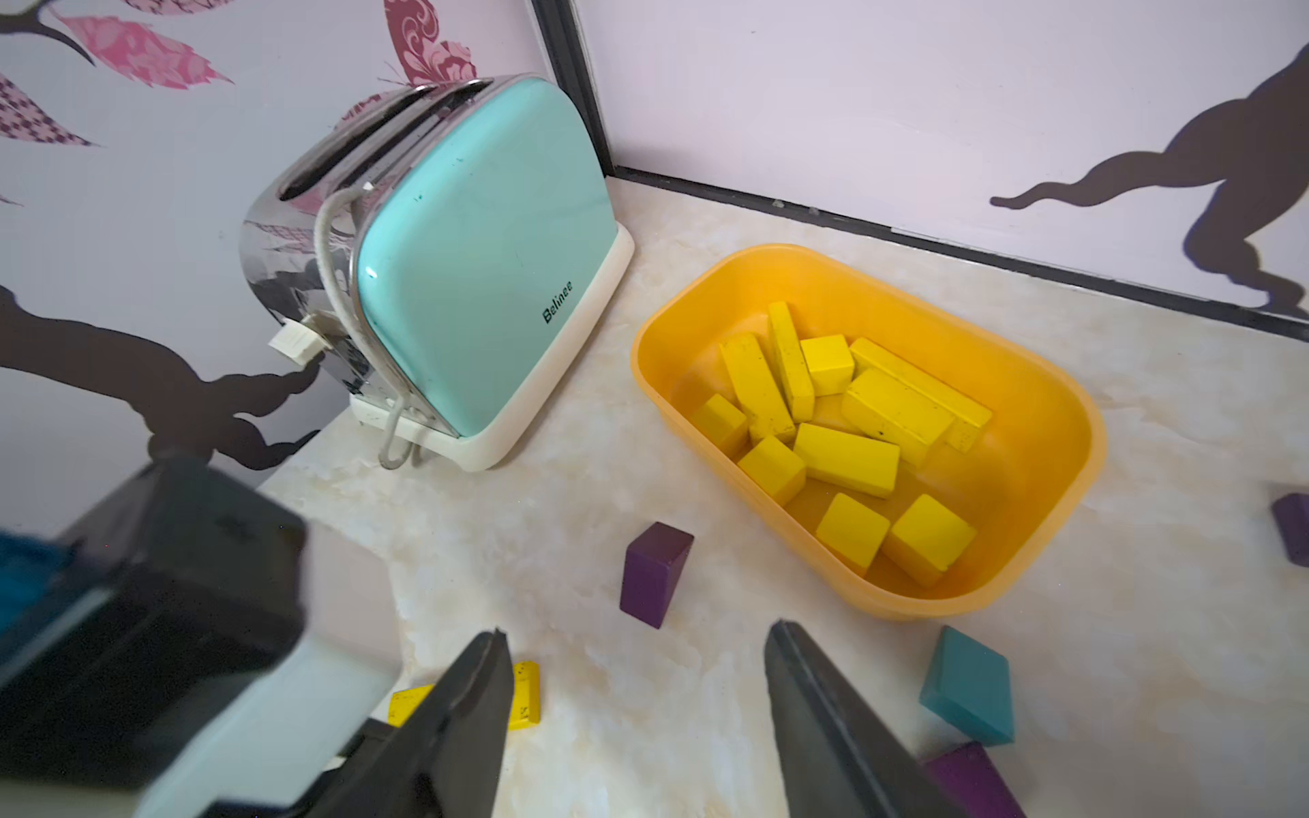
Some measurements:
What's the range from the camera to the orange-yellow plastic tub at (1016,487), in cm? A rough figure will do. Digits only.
27

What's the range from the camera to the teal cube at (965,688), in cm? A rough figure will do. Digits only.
20

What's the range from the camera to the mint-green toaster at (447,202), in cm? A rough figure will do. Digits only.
28

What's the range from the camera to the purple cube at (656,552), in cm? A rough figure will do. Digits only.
28

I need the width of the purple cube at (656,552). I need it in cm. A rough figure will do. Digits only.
3

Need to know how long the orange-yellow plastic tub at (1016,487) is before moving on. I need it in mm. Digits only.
254

